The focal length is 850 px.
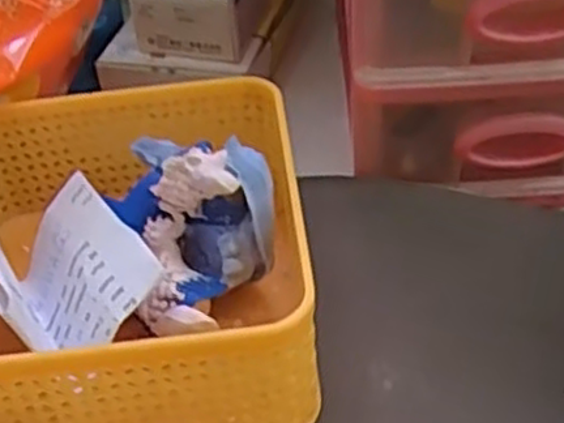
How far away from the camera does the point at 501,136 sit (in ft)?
1.111

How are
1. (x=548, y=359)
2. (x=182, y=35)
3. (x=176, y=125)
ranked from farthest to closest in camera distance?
(x=182, y=35), (x=176, y=125), (x=548, y=359)

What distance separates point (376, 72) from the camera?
1.071 feet

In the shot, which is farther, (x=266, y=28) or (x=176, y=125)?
(x=266, y=28)

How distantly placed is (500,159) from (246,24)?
0.143m

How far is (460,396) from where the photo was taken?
29.7 cm

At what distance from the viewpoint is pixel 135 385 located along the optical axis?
0.251 metres

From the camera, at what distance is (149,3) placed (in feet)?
1.308

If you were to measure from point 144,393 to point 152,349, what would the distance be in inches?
0.76

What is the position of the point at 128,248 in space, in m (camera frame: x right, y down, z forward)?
(-0.052, 0.013, 0.287)

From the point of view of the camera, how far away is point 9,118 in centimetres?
33.2

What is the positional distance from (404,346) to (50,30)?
19.0cm

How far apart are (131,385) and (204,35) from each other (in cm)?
20.1

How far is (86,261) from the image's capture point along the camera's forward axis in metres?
0.295

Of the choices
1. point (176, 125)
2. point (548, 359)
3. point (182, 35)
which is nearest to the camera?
point (548, 359)

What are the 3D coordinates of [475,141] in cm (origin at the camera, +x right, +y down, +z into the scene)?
(7.7, -2.8, 34.1)

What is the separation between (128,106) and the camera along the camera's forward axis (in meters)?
0.335

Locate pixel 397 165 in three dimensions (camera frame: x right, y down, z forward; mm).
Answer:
(50, -20, 369)

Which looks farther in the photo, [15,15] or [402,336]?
[15,15]

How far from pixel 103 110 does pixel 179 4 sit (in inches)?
3.33

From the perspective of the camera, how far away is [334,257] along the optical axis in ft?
1.133

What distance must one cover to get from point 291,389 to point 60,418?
0.234 feet

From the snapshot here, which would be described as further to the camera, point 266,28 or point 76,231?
point 266,28
